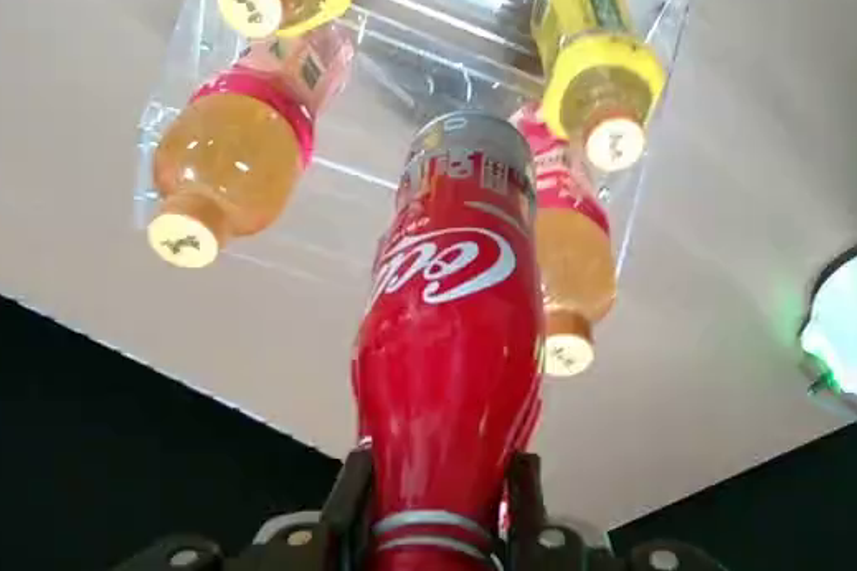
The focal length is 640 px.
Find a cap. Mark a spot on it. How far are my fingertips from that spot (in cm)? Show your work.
Where the fingertips would meet: pixel (446, 484), depth ≈ 15.6 cm
Cap: pixel (570, 350), depth ≈ 30.3 cm
Ahead = object depth - fingertip depth = 30.3 - 15.6 = 14.7 cm
Right of the fingertips ≈ 5.1 cm
Down from the fingertips ≈ -1.6 cm
Distance = √(ahead² + right² + down²) = √(14.7² + 5.1² + (-1.6)²) = 15.6 cm
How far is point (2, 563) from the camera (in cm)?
62.4
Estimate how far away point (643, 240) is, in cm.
62.7
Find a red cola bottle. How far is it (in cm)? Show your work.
Pixel: (449, 342)
Opposite edges: (354, 367), (539, 380)
Size in the image = √((539 - 354)² + (380 - 367)²) = 185 px
Physical size ≈ 4.4 cm
Depth = focal length · physical size / size in the image = 640 · 4.4 / 185 = 15.2 cm
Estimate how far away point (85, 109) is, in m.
0.557
